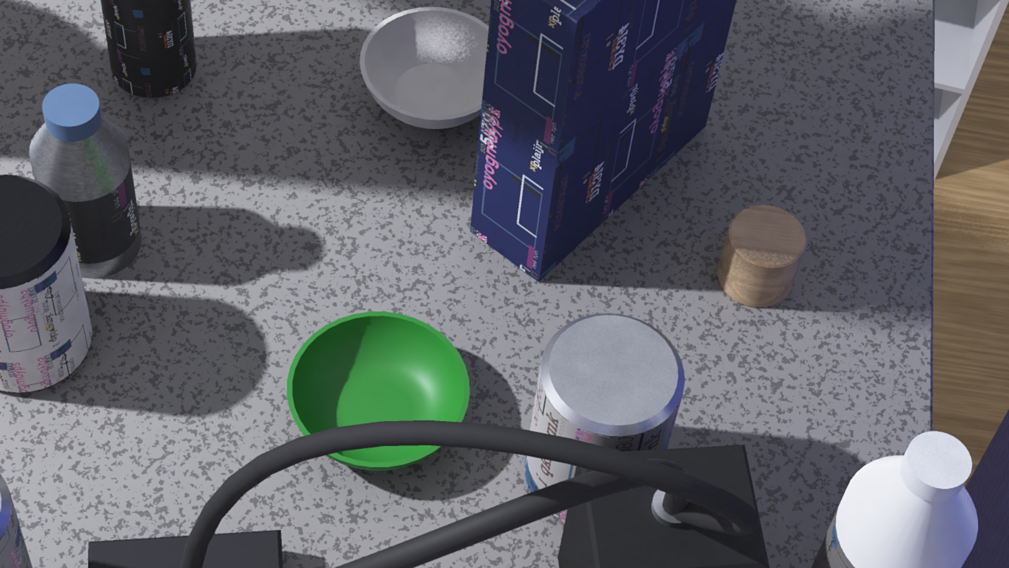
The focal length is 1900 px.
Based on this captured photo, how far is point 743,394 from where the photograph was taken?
1092mm

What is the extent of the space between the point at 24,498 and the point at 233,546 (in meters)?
0.12

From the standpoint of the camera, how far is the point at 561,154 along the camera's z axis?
1031 mm

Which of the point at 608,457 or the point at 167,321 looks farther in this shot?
the point at 167,321

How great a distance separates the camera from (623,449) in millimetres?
958

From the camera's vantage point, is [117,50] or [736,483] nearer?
[736,483]

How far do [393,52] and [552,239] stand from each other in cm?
18.7

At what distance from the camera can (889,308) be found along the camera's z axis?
1133 millimetres

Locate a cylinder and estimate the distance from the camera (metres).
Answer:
(761, 255), 1.096 metres

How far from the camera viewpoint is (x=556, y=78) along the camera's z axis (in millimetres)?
983

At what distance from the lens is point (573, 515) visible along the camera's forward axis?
95.8 cm

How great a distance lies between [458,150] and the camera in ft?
3.87

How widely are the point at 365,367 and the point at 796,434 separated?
247mm

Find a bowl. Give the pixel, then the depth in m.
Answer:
[377,382], 1.075 m

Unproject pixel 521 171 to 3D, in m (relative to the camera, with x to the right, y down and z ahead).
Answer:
(0.009, -0.063, 1.062)

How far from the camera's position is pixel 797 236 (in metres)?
1.11

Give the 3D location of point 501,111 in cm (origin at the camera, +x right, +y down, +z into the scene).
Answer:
(-0.2, -9.4, 103.8)

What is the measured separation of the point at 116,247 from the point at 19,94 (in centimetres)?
15.4

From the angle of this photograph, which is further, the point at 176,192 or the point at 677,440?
the point at 176,192
